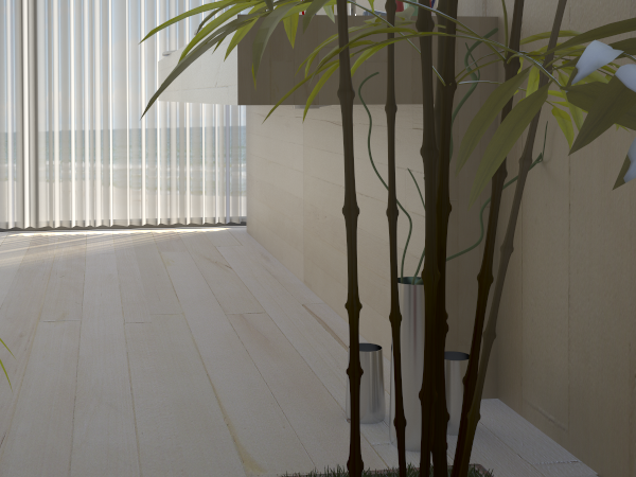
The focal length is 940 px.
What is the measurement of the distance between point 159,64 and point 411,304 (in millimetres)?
2616

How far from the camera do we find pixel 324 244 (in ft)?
9.28

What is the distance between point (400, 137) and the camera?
2.10m

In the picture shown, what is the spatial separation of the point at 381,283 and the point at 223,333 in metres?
0.46

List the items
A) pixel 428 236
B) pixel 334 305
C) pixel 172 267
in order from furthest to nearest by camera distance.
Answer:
1. pixel 172 267
2. pixel 334 305
3. pixel 428 236

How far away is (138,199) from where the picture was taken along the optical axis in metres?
4.22

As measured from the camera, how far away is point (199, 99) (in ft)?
8.02

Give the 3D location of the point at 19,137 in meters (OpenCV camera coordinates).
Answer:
(-1.33, -0.44, 4.08)

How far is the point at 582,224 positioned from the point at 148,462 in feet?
2.72

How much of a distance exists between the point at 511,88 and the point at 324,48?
4.03 ft

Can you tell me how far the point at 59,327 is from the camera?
8.26 ft

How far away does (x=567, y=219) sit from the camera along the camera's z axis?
167cm

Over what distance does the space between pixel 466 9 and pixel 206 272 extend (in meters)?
1.58

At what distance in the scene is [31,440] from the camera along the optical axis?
1.71 meters

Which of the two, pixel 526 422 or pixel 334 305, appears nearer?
pixel 526 422

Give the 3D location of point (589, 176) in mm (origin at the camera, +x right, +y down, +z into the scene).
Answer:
(445, -104, 1585)

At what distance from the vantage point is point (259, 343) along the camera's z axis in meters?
2.38

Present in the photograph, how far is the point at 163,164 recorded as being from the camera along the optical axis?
14.0 feet

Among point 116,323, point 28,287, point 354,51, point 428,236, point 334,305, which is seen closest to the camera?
point 428,236

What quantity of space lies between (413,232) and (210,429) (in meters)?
0.60

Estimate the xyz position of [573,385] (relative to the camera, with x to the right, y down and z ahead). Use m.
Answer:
(0.43, 0.25, 1.69)

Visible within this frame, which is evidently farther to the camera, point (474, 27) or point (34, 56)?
point (34, 56)

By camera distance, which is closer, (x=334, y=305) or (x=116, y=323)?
(x=116, y=323)
